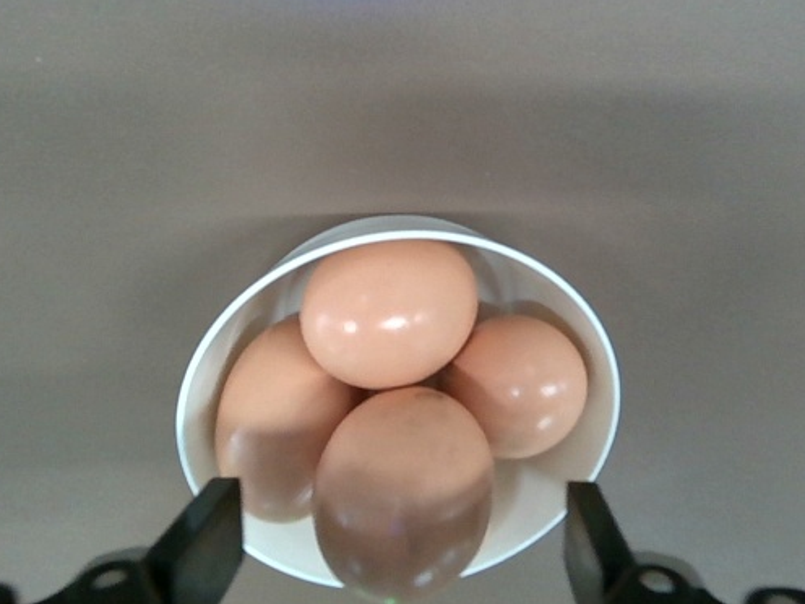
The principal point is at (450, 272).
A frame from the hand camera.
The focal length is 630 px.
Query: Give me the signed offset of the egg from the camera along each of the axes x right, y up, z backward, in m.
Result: -0.011, -0.051, -0.146
